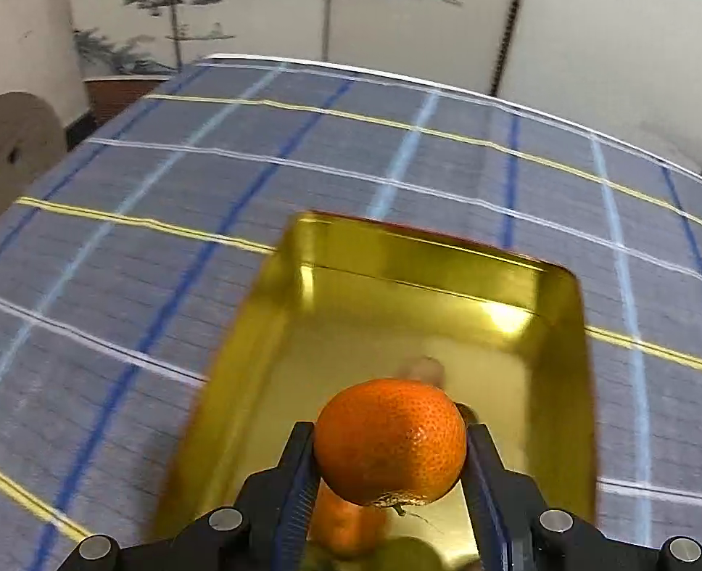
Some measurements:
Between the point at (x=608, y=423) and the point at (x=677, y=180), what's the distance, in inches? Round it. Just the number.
15
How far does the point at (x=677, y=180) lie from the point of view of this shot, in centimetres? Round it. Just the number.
43
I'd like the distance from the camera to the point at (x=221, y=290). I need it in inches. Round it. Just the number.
11
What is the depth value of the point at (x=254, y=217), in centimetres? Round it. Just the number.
33
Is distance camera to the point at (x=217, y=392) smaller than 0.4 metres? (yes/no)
yes
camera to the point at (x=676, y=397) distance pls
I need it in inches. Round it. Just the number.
9
